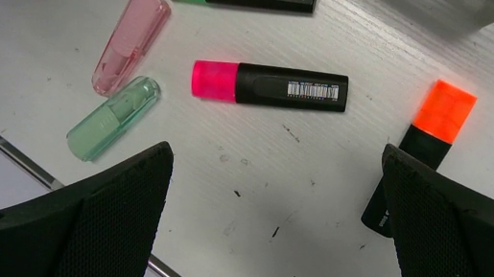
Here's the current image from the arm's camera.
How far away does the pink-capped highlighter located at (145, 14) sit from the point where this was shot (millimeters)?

262

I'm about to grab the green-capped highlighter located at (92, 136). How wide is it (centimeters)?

2.6

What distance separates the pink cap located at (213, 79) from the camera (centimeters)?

25.2

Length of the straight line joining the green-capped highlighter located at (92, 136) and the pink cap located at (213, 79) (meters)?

0.108

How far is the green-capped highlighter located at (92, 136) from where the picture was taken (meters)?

0.278

